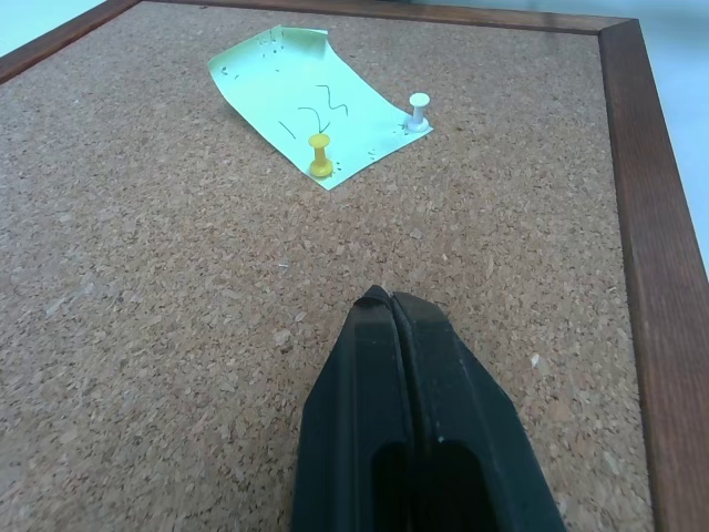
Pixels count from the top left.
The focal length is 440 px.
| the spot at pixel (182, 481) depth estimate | 83 mm. |
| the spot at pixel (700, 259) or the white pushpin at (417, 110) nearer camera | The spot at pixel (700, 259). |
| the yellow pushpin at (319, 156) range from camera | 136 mm. |
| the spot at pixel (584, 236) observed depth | 120 mm. |
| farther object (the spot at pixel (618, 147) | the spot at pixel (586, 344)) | The spot at pixel (618, 147). |
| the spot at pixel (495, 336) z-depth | 101 mm. |
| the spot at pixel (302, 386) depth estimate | 94 mm. |
